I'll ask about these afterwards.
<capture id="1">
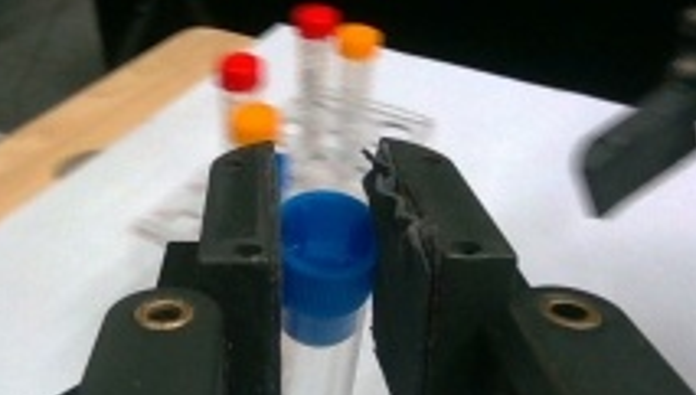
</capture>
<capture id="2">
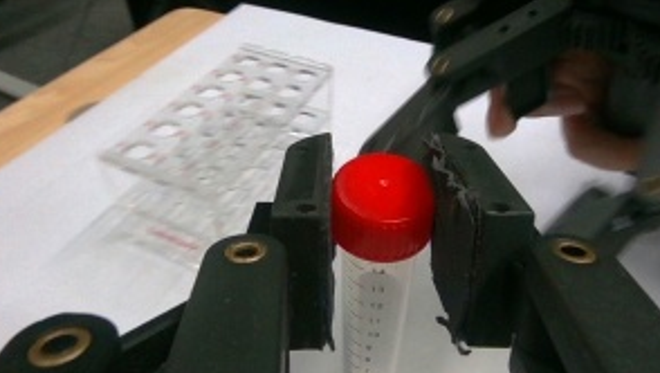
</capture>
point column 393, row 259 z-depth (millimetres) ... 93
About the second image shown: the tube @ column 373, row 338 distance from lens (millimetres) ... 119
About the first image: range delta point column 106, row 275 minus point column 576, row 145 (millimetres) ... -135
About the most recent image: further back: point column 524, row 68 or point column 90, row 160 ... point column 90, row 160
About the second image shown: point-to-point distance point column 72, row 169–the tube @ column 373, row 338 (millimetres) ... 337
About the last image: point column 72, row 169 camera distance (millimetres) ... 378
